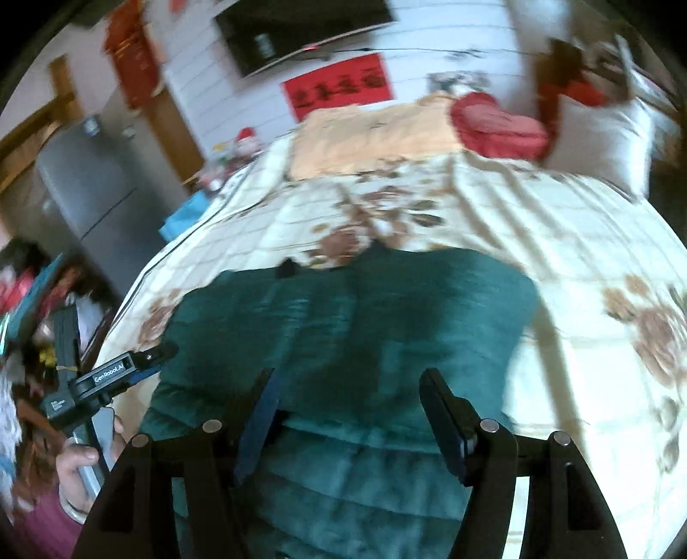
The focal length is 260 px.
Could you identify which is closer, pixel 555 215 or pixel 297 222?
pixel 555 215

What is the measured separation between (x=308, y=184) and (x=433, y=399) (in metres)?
0.851

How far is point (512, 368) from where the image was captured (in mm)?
211

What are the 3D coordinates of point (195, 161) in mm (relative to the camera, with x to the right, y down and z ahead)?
(-940, -893, 1277)

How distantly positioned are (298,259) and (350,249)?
96mm

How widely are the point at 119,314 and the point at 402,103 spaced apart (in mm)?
1318

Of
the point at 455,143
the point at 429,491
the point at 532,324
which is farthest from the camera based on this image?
the point at 455,143

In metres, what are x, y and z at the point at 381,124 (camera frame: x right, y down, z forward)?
(0.127, -0.645, 0.786)

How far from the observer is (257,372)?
237 millimetres

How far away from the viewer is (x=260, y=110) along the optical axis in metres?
1.008

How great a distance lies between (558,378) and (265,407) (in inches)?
9.65

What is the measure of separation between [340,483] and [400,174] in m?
0.769

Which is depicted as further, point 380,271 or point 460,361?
point 380,271

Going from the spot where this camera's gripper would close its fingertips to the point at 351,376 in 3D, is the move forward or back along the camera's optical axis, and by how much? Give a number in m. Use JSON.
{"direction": "forward", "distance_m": 0.076}

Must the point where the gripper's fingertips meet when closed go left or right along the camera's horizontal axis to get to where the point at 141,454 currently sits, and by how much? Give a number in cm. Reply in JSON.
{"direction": "left", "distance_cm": 6.2}

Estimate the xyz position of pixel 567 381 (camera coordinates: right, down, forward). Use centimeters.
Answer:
(20.1, 6.9, 17.0)

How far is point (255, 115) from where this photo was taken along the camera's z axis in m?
1.030

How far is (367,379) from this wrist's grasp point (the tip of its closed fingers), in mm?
73

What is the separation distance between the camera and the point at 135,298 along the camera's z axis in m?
0.622

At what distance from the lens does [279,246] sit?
1.674ft

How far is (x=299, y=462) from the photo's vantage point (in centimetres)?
19.0

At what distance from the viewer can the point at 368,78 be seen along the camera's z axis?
822mm

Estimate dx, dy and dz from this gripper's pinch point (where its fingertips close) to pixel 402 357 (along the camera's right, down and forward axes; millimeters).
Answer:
(42, 3, 66)

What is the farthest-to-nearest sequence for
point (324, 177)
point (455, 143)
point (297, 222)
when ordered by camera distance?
point (324, 177)
point (455, 143)
point (297, 222)

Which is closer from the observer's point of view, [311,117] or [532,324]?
[532,324]

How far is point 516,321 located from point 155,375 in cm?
53.0

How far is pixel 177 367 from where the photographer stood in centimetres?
28.6
